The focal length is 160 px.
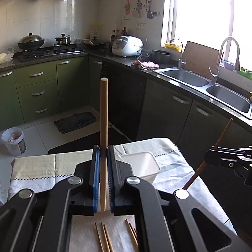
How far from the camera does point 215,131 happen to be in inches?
32.81

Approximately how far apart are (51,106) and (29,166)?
1400 mm

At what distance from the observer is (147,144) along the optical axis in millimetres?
592

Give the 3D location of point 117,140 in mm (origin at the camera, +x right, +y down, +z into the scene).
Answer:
(-89, 150, 1593)

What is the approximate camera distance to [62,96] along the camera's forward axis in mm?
1688

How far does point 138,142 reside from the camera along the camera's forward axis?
601mm

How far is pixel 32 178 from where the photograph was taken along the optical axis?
1.289ft

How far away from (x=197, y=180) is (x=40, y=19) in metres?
2.195

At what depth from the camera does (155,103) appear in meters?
1.150

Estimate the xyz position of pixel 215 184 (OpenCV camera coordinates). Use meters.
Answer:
(0.628, 0.408, 0.893)

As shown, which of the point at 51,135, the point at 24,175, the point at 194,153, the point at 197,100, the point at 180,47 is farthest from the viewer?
the point at 51,135

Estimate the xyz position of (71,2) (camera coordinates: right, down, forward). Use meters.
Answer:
(-0.674, -1.664, 1.541)

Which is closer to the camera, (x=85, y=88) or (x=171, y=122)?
(x=171, y=122)

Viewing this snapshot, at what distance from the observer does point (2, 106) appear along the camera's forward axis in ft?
4.057

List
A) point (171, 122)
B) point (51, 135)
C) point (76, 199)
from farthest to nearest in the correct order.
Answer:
point (51, 135)
point (171, 122)
point (76, 199)

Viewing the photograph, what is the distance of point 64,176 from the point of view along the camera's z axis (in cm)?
42.8

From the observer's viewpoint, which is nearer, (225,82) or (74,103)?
(225,82)

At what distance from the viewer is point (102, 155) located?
125 mm

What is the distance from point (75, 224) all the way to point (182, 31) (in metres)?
1.760

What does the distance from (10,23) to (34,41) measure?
1.743ft

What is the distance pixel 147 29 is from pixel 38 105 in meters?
1.520

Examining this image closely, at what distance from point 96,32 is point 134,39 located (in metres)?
0.806

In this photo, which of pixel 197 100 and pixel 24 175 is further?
pixel 197 100
